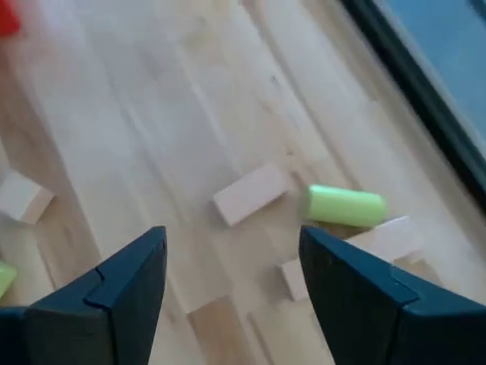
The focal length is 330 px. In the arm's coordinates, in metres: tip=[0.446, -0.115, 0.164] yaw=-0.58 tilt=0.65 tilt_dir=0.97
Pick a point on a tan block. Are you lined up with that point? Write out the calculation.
Tan block: pixel (250, 195)
Going straight down, the gripper lands at: (215, 263)
Offset right in the image ≈ 0.029 m
Offset up in the image ≈ 0.055 m
Image right, in the arm's axes = (cos(yaw), sin(yaw)) = (cos(-0.58), sin(-0.58)) = (0.836, -0.548)
Image up, in the arm's axes = (-sin(yaw), cos(yaw)) = (0.548, 0.836)
Move = offset right · image right + offset up · image up = 0.029 · (0.836, -0.548) + 0.055 · (0.548, 0.836) = (0.054, 0.030) m
Goal = tip + move = (0.446, -0.115) + (0.054, 0.030) = (0.500, -0.085) m
Distance to move = √(0.054² + 0.030²) = 0.062 m
Lined up (within 0.02 m)? 0.062 ≥ 0.02, so no
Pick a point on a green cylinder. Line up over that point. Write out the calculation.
Green cylinder: pixel (346, 206)
Going straight down, the gripper lands at: (215, 263)
Offset right in the image ≈ 0.105 m
Offset up in the image ≈ 0.044 m
Image right, in the arm's axes = (cos(yaw), sin(yaw)) = (cos(-0.58), sin(-0.58)) = (0.836, -0.548)
Image up, in the arm's axes = (-sin(yaw), cos(yaw)) = (0.548, 0.836)
Move = offset right · image right + offset up · image up = 0.105 · (0.836, -0.548) + 0.044 · (0.548, 0.836) = (0.112, -0.021) m
Goal = tip + move = (0.446, -0.115) + (0.112, -0.021) = (0.558, -0.136) m
Distance to move = √(0.112² + (-0.021)²) = 0.114 m
Lined up before the move (within 0.02 m)? 0.114 ≥ 0.02, so no
